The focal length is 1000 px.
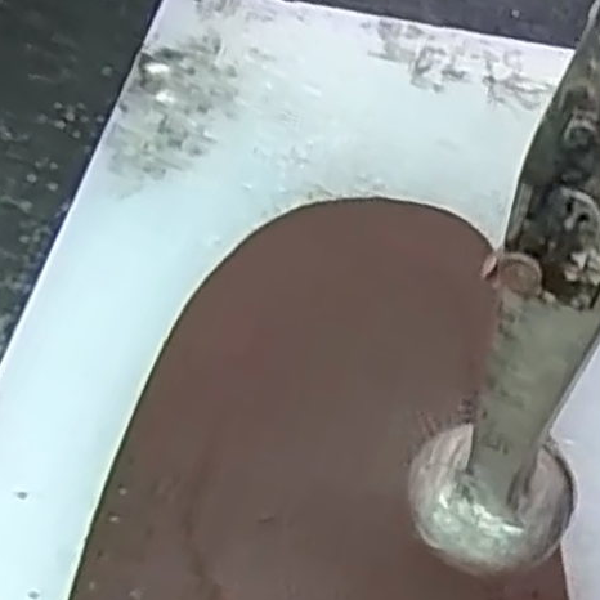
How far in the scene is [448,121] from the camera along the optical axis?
0.930ft

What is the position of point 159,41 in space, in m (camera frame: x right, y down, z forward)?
(-0.042, -0.078, 0.302)

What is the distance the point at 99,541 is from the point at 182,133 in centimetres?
11.6

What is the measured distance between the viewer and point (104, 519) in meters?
0.230

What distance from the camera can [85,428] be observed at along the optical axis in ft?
0.813

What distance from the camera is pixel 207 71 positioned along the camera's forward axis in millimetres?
297

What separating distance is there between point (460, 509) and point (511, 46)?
6.43 inches

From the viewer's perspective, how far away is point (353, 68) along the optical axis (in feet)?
0.964

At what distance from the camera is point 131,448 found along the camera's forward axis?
0.237m

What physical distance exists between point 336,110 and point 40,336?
10.2 cm

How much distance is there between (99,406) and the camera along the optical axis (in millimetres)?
250

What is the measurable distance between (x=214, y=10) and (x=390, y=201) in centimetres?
8.8

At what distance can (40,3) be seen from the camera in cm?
35.0

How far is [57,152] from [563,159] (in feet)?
0.740

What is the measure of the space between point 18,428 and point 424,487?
110 millimetres

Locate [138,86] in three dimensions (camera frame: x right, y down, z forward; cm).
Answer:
(-4.6, -6.2, 29.5)

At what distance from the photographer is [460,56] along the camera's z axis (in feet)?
0.964

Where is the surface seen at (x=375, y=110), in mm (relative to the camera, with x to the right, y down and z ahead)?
(22, -55, 287)
